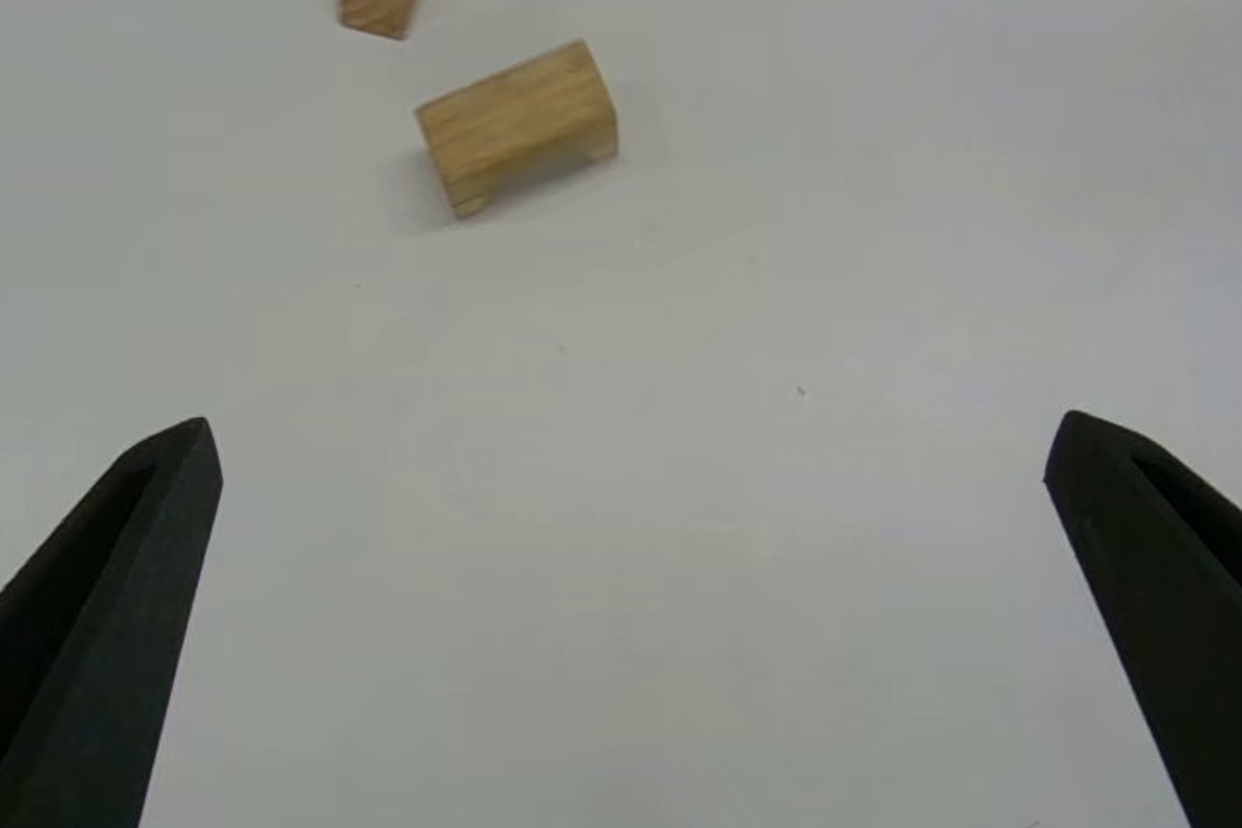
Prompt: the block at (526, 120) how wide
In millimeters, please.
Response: 33 mm, roughly.

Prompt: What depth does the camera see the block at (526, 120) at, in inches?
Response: It's 13.7 in away.

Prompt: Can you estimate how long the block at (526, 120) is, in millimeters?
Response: Probably 59 mm.

